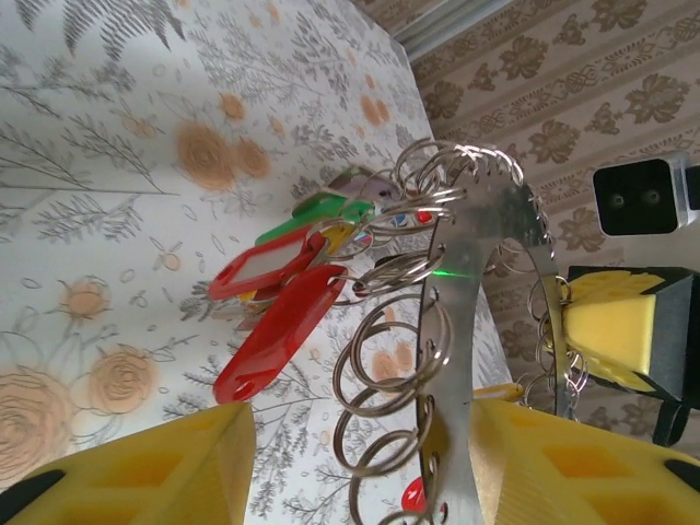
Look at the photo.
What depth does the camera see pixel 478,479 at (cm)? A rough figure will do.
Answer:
roughly 9 cm
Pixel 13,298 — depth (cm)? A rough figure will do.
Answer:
roughly 16 cm
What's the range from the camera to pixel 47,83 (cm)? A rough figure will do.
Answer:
roughly 20 cm
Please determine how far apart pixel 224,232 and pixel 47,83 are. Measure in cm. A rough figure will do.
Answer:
roughly 11 cm
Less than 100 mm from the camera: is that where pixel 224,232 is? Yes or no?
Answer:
no
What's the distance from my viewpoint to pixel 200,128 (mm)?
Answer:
roughly 270 mm
